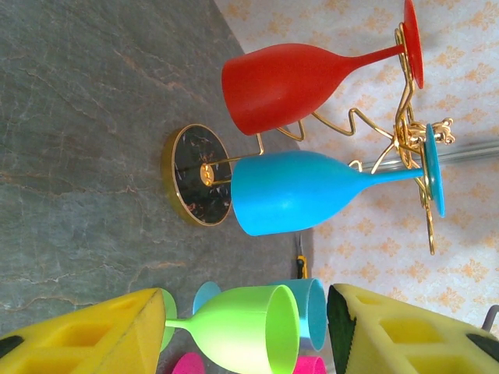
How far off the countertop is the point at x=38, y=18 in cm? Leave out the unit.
0.0
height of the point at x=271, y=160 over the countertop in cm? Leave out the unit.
17.8
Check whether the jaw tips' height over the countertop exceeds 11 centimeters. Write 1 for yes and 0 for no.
1.
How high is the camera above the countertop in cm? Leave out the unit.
28.5
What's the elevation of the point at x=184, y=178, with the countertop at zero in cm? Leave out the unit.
2.1
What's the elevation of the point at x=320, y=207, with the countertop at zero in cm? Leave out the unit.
21.7
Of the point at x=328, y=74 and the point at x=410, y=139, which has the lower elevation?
point at x=328, y=74
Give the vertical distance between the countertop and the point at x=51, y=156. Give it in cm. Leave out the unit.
0.0
